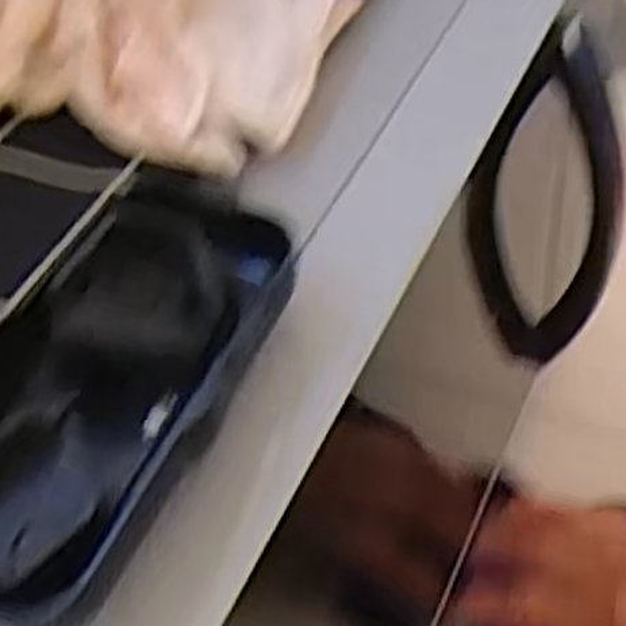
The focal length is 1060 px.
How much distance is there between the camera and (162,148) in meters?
0.292

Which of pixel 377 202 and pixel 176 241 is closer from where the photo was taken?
pixel 176 241

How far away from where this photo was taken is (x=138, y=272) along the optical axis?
0.848ft

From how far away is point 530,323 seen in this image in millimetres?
486

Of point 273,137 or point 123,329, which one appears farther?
point 273,137

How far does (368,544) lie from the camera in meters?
0.498

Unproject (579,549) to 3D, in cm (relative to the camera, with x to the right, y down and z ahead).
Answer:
(12.0, 10.7, 47.6)

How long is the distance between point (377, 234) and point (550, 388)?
18.3 cm

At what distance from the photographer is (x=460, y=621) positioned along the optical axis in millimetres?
481

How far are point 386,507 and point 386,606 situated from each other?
1.72 inches

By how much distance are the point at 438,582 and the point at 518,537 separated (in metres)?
0.042

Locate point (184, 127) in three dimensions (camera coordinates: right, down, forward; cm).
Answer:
(-3.5, -5.1, 29.3)

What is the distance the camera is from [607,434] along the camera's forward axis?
559 mm

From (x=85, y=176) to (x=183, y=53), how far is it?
0.045 meters

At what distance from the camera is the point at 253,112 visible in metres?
0.302

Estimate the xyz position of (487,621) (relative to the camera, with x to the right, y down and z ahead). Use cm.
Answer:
(7.7, 13.6, 47.2)

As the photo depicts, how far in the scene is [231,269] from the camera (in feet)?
0.884

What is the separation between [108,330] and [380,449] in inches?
11.22

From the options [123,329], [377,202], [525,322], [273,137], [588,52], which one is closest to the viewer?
[123,329]

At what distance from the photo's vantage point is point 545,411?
22.29 inches

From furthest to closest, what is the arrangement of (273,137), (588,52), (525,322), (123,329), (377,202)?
(525,322)
(377,202)
(588,52)
(273,137)
(123,329)

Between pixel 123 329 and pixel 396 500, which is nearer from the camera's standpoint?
pixel 123 329

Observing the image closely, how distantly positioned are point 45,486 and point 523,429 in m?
0.380
